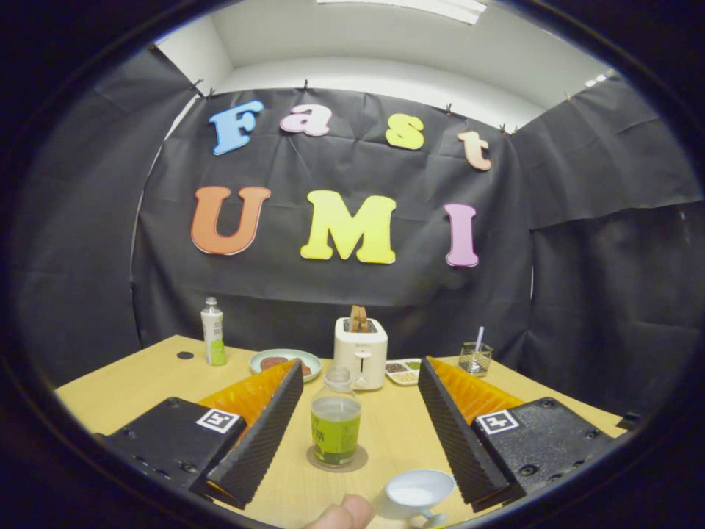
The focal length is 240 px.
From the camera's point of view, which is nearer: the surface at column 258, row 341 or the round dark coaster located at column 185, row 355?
the round dark coaster located at column 185, row 355
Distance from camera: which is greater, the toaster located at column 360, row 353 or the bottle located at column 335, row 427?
the toaster
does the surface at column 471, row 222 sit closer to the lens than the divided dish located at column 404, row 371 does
no
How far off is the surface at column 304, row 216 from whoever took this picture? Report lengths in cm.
83 cm
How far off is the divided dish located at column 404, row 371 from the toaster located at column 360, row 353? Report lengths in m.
0.21 m
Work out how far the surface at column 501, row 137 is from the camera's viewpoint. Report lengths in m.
1.01 m
